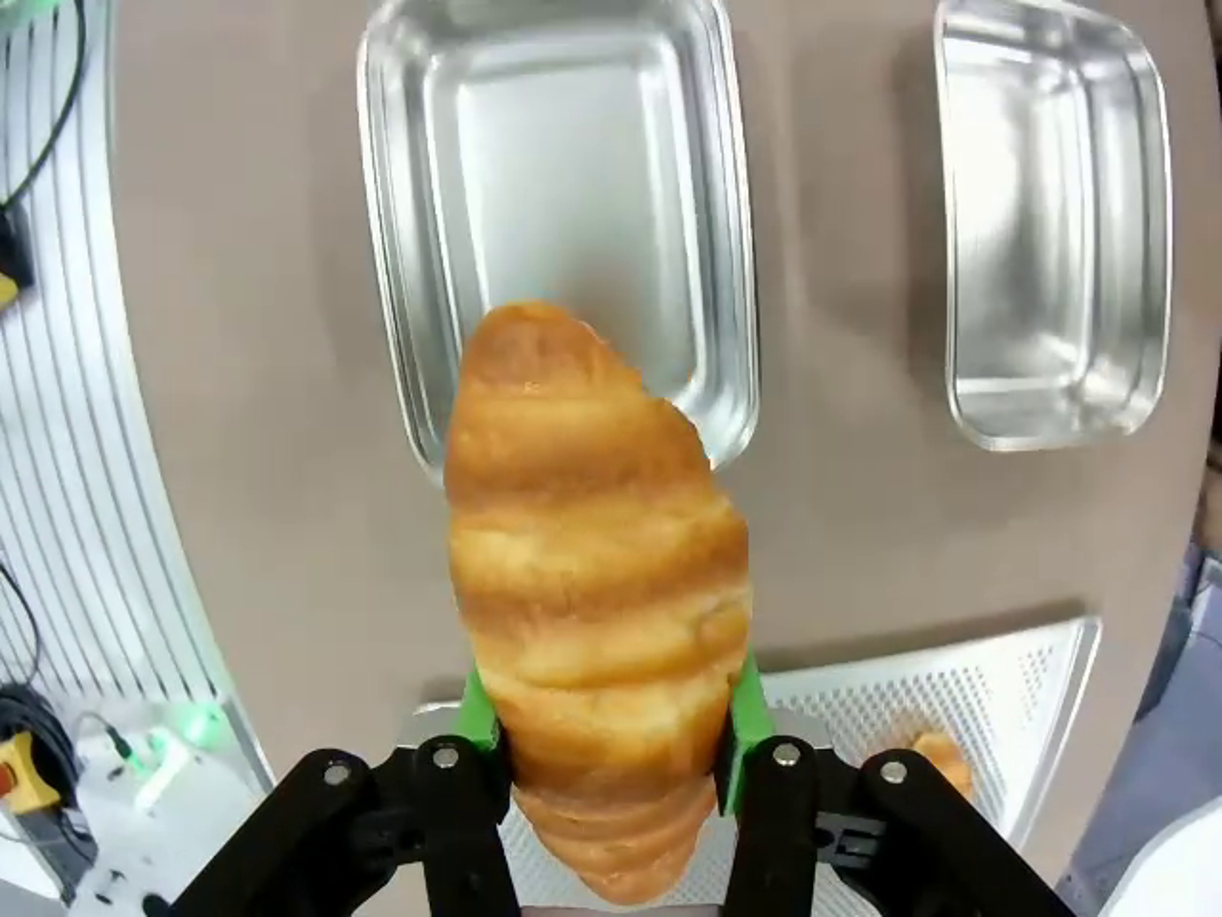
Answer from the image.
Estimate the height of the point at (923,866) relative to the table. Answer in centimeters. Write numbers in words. Twenty-four centimetres
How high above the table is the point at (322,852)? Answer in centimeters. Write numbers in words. Twenty-three centimetres
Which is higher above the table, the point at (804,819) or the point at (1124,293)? The point at (804,819)
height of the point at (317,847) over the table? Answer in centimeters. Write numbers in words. Twenty-three centimetres
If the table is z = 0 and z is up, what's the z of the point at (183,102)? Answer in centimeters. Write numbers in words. Zero centimetres
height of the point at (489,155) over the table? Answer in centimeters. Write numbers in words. Zero centimetres
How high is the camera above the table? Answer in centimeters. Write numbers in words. Twenty-nine centimetres
